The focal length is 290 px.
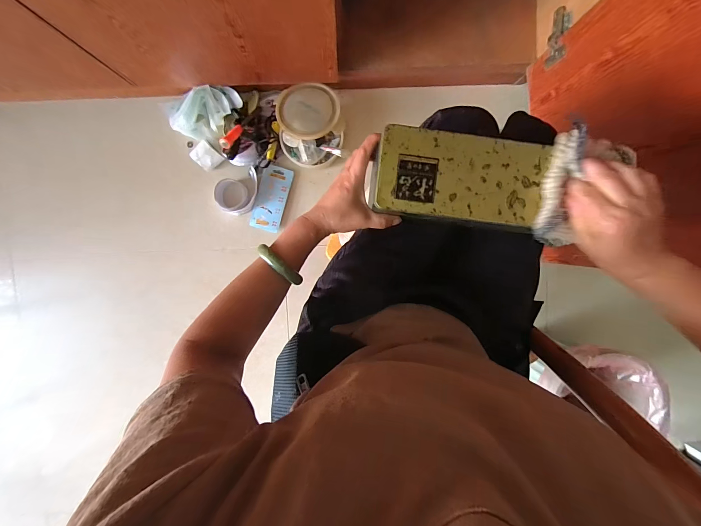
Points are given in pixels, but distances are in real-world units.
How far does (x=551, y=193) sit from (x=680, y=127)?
0.341 m

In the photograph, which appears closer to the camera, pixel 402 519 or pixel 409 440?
pixel 402 519

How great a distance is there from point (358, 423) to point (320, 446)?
27mm

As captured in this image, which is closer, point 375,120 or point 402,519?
point 402,519

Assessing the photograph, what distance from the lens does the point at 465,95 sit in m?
0.847

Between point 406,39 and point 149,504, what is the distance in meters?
1.017

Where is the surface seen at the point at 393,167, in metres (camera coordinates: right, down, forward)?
(0.048, -0.106, 0.329)

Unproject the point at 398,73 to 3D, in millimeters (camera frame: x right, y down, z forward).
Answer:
(127, -496, 771)

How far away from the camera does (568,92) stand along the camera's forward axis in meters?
0.643

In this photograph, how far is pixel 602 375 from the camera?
76.5cm

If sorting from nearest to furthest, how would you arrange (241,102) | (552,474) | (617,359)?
(552,474) → (617,359) → (241,102)

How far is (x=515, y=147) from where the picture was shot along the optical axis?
1.105 ft

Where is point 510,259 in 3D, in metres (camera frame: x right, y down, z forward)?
(0.243, -0.005, 0.448)

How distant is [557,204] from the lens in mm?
322

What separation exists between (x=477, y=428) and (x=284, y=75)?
84.4 cm

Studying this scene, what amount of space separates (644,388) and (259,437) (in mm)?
887

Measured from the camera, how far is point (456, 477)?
0.520 ft

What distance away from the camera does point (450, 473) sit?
16.0 cm

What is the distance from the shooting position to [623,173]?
11.63 inches

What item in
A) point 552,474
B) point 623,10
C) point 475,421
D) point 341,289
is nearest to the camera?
point 552,474

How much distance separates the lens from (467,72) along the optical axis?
76.2cm

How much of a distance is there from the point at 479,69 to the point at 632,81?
13.34 inches
